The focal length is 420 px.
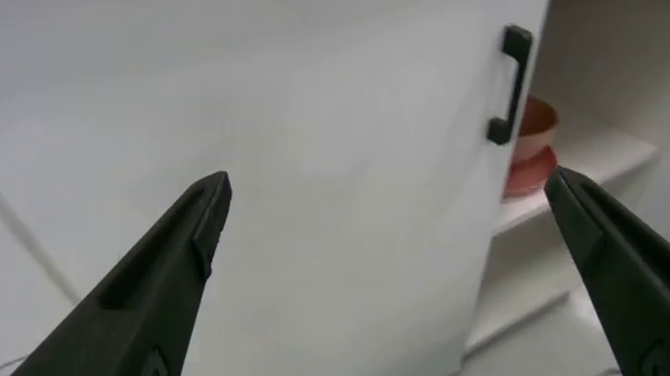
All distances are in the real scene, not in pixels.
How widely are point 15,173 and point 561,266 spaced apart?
2.803 feet

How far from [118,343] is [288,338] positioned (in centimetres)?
33.6

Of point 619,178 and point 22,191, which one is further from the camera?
point 619,178

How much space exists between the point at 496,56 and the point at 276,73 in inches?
7.04

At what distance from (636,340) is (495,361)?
78.8cm

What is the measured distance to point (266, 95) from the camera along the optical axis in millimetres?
254

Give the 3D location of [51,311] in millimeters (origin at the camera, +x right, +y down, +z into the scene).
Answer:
(-173, 76, 266)

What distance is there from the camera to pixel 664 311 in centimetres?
7.5

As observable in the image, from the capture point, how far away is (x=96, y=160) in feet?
0.758

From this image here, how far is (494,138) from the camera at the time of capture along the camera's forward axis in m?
0.364

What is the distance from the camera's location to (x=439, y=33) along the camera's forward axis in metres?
0.286

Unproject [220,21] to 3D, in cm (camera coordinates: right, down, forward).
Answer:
(-5.7, -8.4, 22.1)

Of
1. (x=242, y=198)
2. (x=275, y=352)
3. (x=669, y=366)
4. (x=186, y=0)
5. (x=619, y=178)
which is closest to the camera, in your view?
(x=669, y=366)

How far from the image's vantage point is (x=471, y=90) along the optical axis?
328 mm

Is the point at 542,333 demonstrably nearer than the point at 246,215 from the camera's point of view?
No

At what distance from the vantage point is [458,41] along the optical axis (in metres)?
0.297

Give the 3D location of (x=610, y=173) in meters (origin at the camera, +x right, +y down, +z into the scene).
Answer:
(0.410, -0.022, 0.599)

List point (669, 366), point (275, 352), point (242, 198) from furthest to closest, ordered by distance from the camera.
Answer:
point (275, 352)
point (242, 198)
point (669, 366)

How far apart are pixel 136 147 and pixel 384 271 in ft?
0.816

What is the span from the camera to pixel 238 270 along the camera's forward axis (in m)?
0.316

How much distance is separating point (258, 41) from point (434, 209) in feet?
0.737

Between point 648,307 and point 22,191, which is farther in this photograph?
point 22,191

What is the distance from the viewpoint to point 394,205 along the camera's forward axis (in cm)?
35.8
